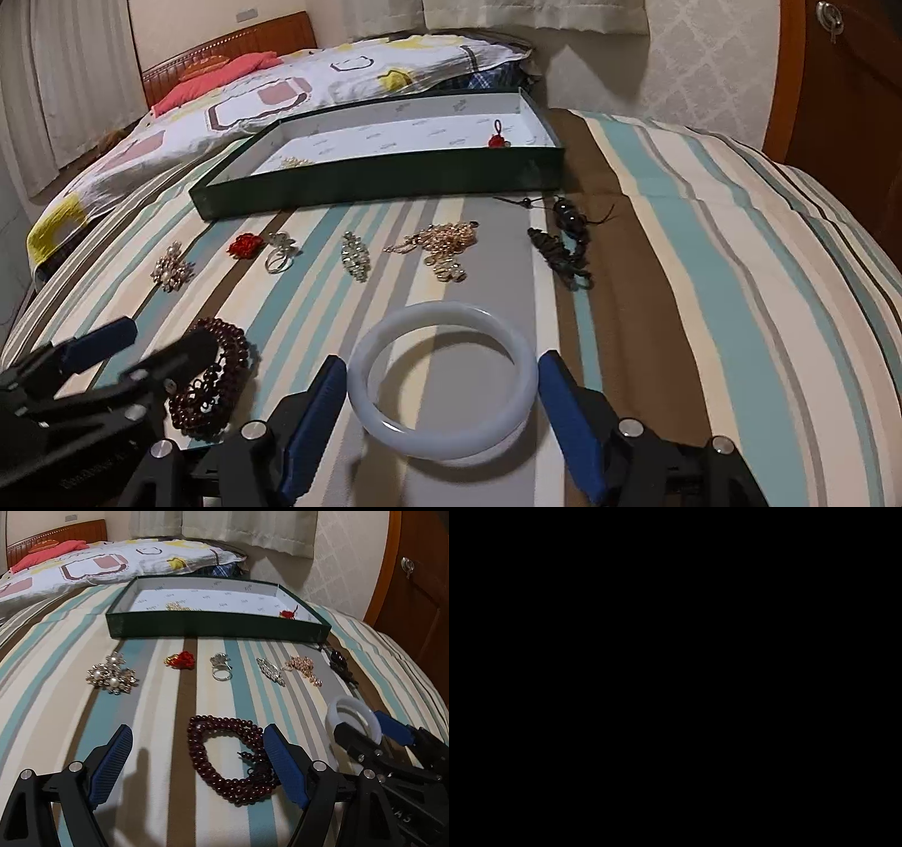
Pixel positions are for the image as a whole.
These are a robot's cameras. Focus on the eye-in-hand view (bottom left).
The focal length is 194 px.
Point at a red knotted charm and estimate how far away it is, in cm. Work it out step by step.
Location: (181, 659)
Opposite edges: (165, 659), (195, 660)
Size in the image = √((195 − 165)² + (660 − 659)²) = 30 px
Physical size ≈ 3.1 cm
Distance from the camera = focal length × physical size / size in the image = 194 × 3.1 / 30 = 20.0 cm
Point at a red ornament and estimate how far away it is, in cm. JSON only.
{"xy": [287, 613], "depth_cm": 31.3}
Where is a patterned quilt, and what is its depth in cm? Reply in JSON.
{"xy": [79, 566], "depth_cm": 53.5}
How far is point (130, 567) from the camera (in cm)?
60.7
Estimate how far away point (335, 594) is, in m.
0.69
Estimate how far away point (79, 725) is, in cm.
13.4
